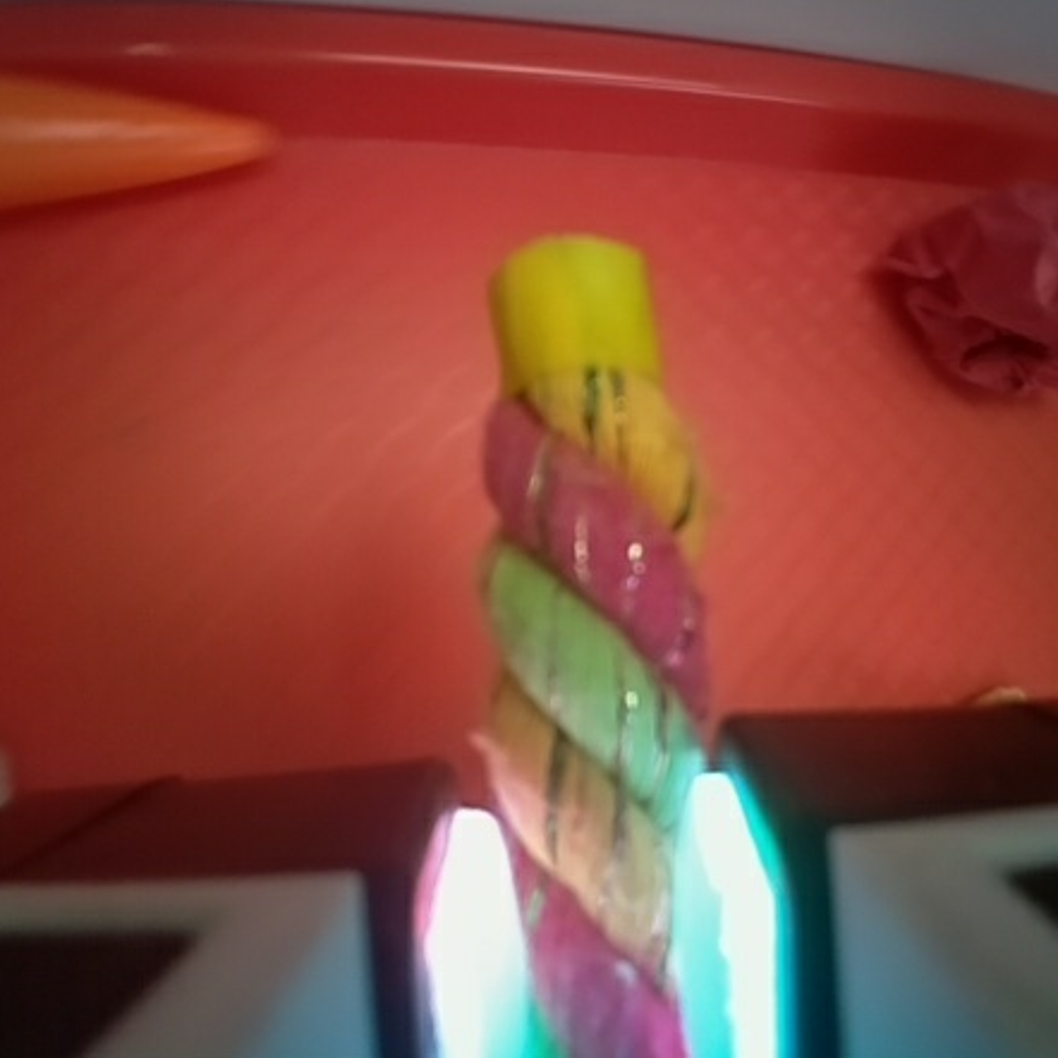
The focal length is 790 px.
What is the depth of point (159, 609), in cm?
14.0
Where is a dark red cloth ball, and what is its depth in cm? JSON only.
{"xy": [1020, 283], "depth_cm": 14.4}
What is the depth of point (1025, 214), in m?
0.146
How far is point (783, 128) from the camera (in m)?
0.160
